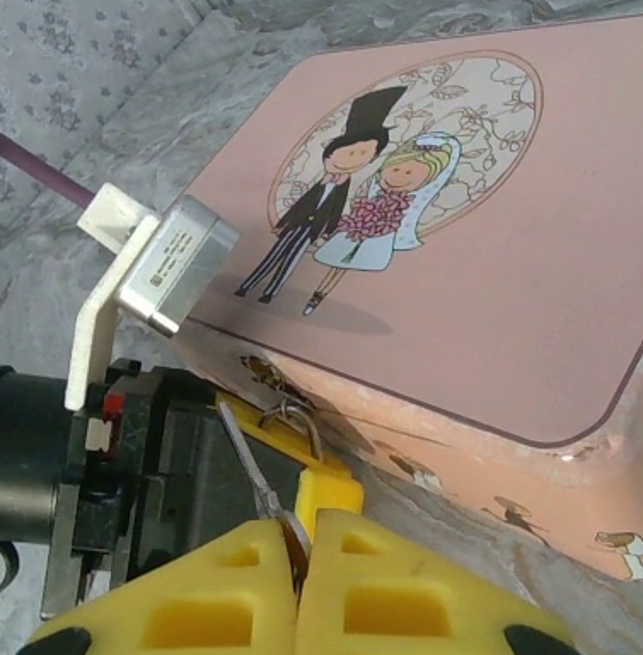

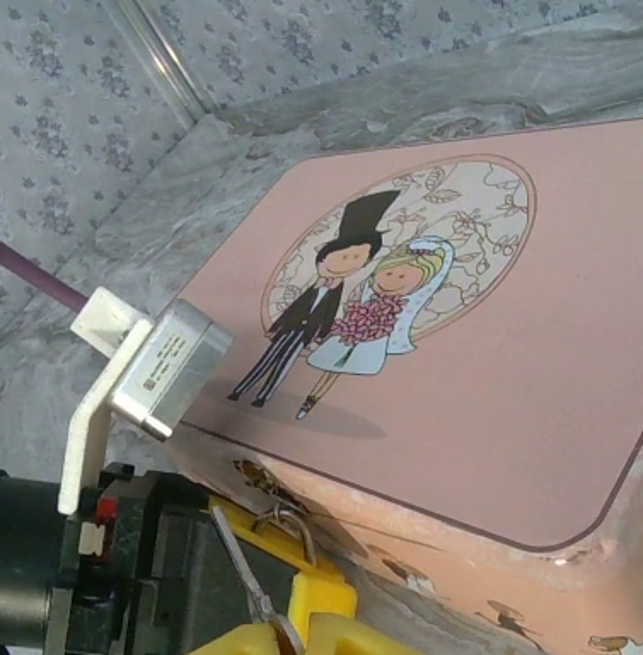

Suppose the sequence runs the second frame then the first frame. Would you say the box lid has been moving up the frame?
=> Yes.
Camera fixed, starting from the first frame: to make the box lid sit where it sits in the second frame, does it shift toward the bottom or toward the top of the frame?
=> Toward the bottom.
